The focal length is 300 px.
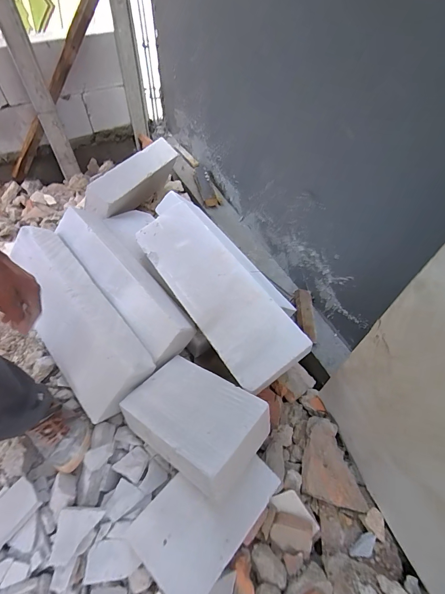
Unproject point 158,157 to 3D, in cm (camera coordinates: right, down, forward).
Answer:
(-25.9, -56.7, 123.9)

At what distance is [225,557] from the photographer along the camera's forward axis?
0.603 metres

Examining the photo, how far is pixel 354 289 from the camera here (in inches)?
35.77

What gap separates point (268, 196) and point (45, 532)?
45.27 inches

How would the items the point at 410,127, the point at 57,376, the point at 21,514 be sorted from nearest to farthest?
1. the point at 410,127
2. the point at 21,514
3. the point at 57,376

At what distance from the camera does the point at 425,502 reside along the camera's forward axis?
0.638 metres

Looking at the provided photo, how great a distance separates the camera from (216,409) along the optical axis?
2.244ft

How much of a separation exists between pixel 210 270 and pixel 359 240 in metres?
0.418

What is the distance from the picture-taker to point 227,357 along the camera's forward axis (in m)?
0.759

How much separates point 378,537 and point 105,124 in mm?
1962

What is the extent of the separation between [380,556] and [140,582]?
23.08 inches

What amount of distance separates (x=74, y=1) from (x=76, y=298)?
4.550 feet

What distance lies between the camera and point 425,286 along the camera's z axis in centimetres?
47.6

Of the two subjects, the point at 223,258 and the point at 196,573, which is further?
the point at 223,258

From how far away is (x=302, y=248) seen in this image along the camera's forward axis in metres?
1.040

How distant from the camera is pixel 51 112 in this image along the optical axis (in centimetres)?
131.6

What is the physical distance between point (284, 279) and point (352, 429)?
563 millimetres

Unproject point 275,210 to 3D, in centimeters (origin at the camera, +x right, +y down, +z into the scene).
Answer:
(19.3, -31.5, 110.8)

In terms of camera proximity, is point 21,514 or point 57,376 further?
point 57,376

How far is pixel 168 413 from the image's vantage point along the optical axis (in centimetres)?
69.4

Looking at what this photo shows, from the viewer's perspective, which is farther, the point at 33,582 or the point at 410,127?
the point at 33,582

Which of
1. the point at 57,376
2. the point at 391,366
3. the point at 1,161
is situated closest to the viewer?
the point at 391,366

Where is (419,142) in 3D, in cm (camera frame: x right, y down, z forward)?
(34.9, -27.3, 54.0)
